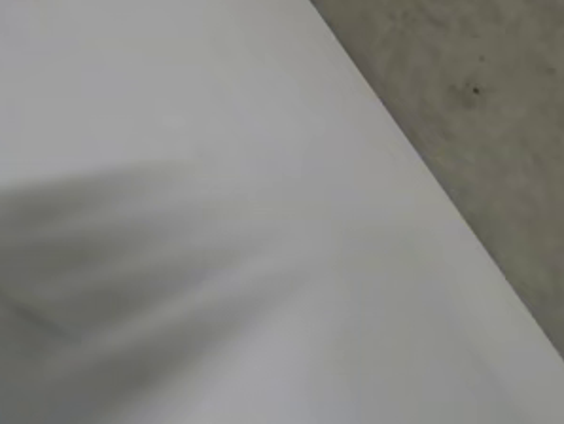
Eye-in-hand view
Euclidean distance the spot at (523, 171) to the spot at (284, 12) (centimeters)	25.4
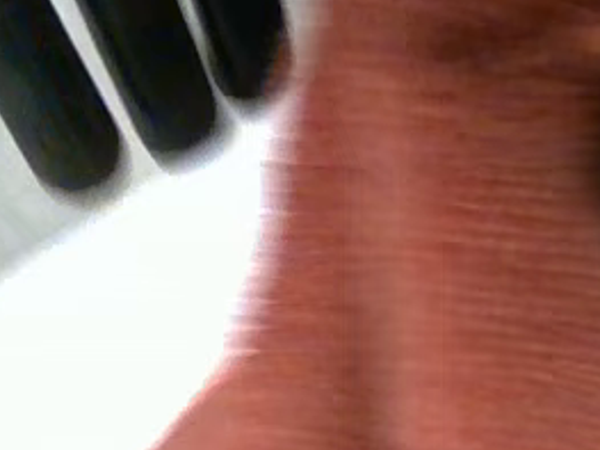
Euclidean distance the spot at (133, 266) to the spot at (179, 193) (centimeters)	13.7
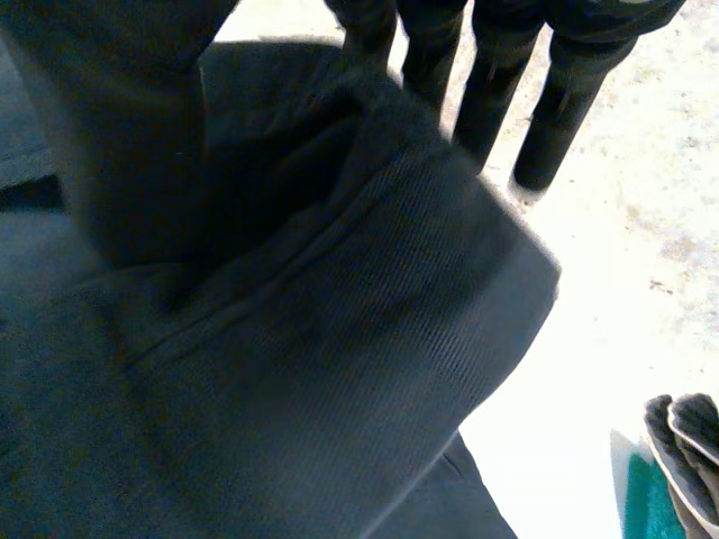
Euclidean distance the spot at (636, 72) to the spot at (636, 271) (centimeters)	25.8
